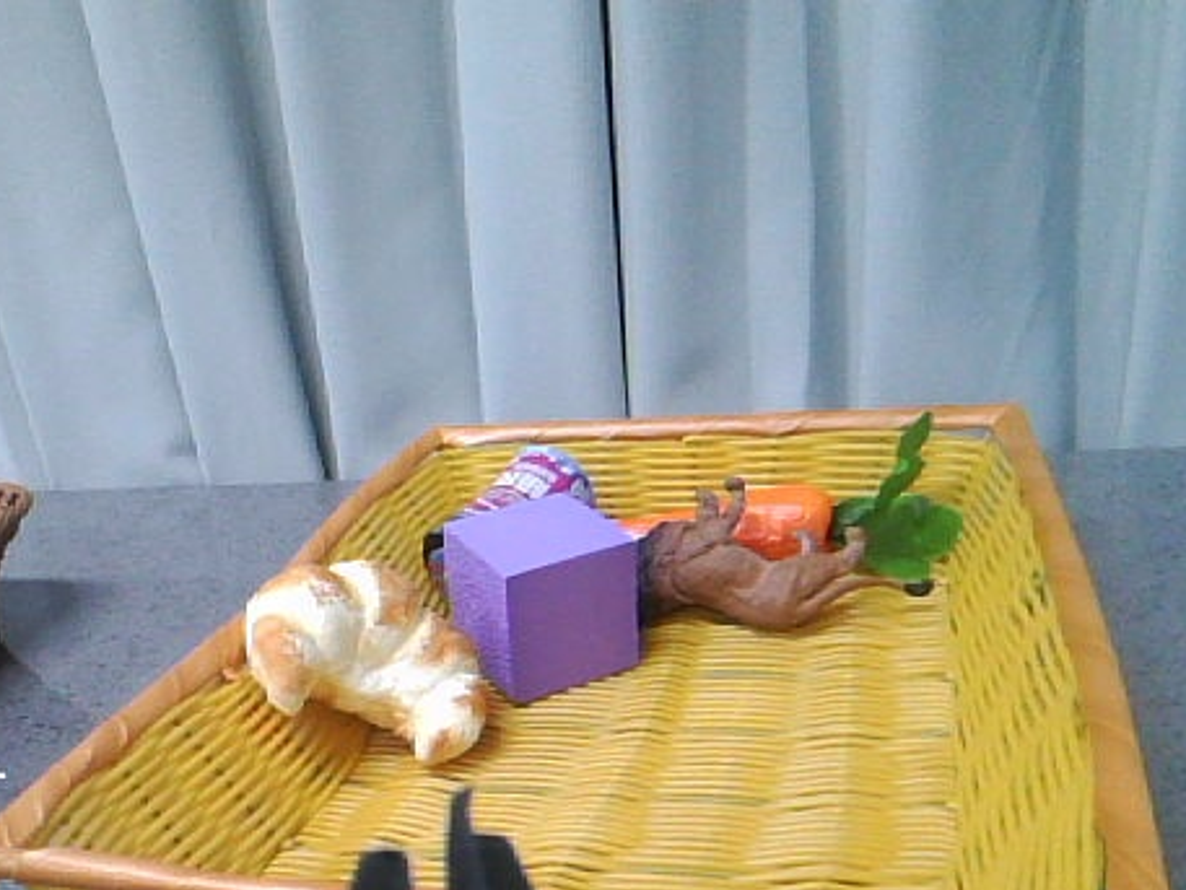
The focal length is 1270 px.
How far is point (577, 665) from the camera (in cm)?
51.5
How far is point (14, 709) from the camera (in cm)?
58.3
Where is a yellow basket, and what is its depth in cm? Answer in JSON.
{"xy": [857, 831], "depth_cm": 40.5}
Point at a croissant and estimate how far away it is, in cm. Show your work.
Pixel: (346, 634)
Opposite edges: (247, 607), (486, 693)
Span in the image = sqrt((486 - 247)^2 + (693 - 607)^2) = 254 px
Real span ≈ 9.5 cm
Distance = focal length * real span / span in the image = 1270 * 9.5 / 254 = 47.5 cm
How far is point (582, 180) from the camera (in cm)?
68.7
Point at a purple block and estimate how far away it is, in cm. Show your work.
Pixel: (541, 572)
Opposite edges: (525, 501), (569, 686)
Span in the image = sqrt((569 - 525)^2 + (686 - 501)^2) = 190 px
Real span ≈ 8.0 cm
Distance = focal length * real span / span in the image = 1270 * 8.0 / 190 = 53.5 cm
